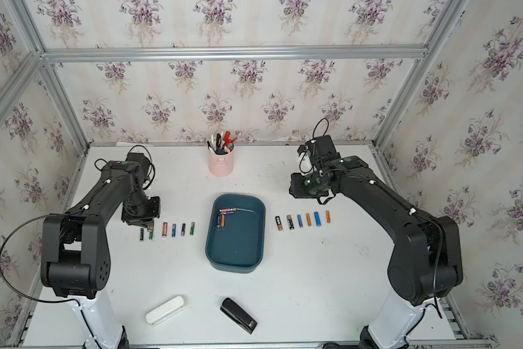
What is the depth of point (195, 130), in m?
1.23
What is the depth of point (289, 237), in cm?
97.2
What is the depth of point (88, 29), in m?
0.92
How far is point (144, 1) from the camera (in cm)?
87.5
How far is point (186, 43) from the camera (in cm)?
97.0
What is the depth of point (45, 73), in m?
0.99
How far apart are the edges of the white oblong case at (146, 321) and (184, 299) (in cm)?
10.7
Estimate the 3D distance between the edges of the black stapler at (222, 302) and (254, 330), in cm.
10.4
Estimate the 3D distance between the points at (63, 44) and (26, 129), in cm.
28.1
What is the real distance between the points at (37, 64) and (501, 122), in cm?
126.1
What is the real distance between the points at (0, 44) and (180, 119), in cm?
57.8
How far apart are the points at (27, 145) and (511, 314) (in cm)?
135.0
